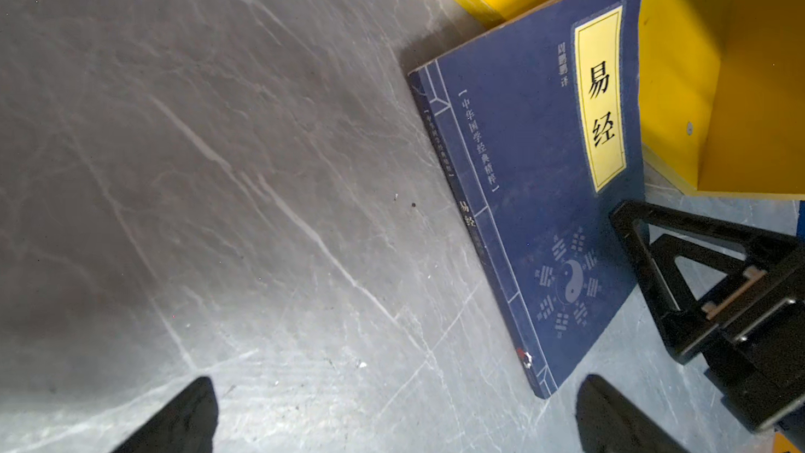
[request] To line up with the gripper, should the yellow label travel right or left across the picture?
[reply] left
[request] Would a leftward move of the gripper carry it away from the navy book?
[reply] yep
[request] If the gripper has to avoid the navy book, which way should it move vertically in the image, up or down?
[reply] down
[request] Which vertical direction in image space increases the gripper's clearance from the yellow label?
[reply] down
